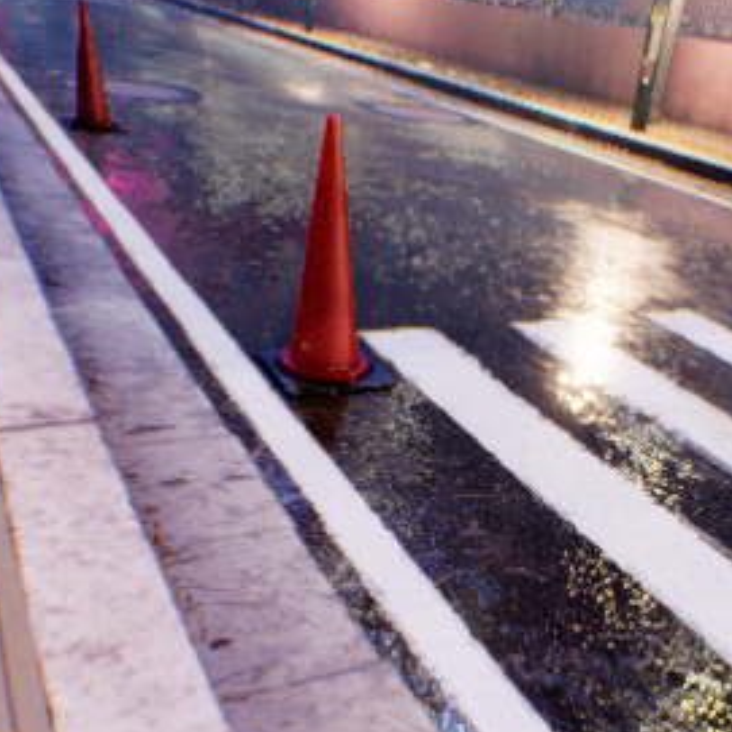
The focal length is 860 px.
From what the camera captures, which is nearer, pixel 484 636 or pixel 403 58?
pixel 484 636

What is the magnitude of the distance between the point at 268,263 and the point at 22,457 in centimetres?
250

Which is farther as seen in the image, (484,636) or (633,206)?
(633,206)

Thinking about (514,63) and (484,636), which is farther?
(514,63)

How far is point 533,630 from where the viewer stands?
1863 millimetres

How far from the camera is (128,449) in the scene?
8.31 ft

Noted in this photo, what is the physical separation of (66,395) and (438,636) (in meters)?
1.16

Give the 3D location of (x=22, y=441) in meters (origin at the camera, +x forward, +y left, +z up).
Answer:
(2.13, 0.75, -0.19)

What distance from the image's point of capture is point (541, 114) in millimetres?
11054

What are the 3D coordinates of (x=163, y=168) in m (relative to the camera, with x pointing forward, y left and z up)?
(6.26, 1.25, 1.23)

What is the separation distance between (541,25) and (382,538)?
44.7ft

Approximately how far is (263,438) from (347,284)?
25.5 inches

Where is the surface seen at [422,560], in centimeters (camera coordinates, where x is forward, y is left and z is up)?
(211, -15, -49)

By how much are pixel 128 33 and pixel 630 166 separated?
1022 cm

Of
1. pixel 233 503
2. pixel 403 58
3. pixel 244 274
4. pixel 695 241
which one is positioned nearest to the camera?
pixel 233 503

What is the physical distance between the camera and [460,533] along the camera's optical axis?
7.34 feet

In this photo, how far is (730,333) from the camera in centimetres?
407

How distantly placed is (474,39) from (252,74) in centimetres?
518

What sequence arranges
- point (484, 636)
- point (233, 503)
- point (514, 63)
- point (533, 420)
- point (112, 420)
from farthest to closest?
point (514, 63) > point (533, 420) > point (112, 420) > point (233, 503) > point (484, 636)

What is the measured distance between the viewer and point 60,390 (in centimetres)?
240

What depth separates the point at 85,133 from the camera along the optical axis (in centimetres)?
713

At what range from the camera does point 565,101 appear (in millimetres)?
12902

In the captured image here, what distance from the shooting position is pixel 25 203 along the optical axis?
4.96 m
